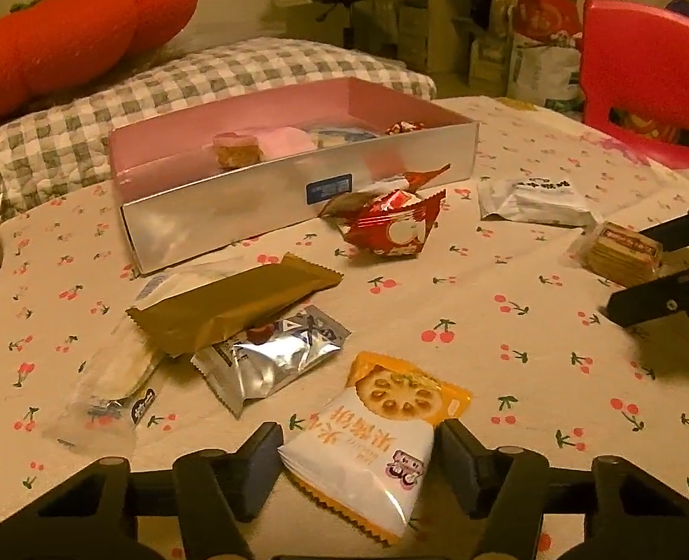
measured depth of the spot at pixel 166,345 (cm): 16.6
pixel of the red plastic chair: 664,82
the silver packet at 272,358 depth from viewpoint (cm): 18.0
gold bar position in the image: 236,302
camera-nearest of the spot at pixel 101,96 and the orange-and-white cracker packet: orange-and-white cracker packet
